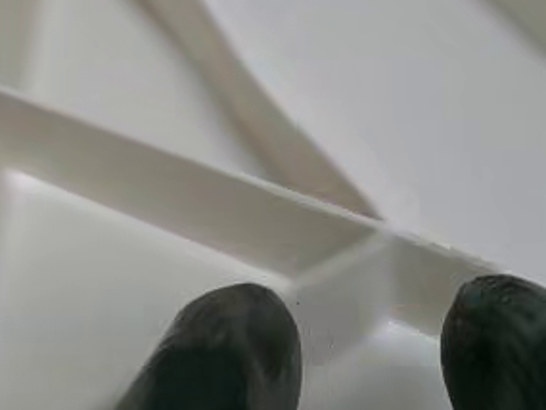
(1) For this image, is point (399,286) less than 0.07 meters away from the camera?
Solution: nope
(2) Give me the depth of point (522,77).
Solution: 183 millimeters
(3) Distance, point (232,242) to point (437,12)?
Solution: 73 millimeters
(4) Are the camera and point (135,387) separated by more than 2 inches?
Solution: yep
